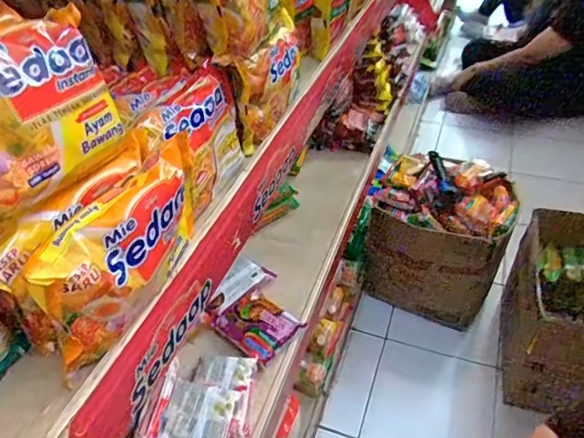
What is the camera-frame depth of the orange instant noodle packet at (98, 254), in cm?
32.7
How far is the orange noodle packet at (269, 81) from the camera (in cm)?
51.6
